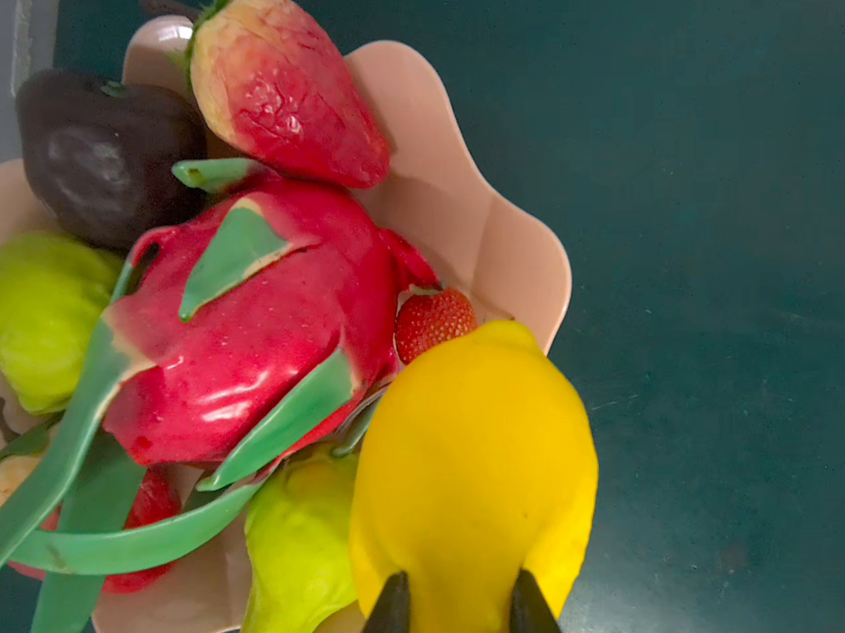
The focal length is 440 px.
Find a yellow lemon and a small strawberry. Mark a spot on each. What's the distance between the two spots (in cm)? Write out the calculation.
Yellow lemon: pixel (474, 485), depth: about 9.3 cm
Small strawberry: pixel (435, 317), depth: about 18.9 cm
Offset in the image plane: about 4.3 cm
Depth offset = 18.9 - 9.3 = 9.6 cm
Distance = sqrt(offset in the image plane^2 + depth offset^2) = sqrt(4.3^2 + 9.6^2) = 10.5 cm
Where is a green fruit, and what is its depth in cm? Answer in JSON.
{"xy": [39, 290], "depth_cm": 15.3}
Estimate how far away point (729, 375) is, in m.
0.250
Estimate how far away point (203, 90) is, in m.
0.154
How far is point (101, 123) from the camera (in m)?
0.151
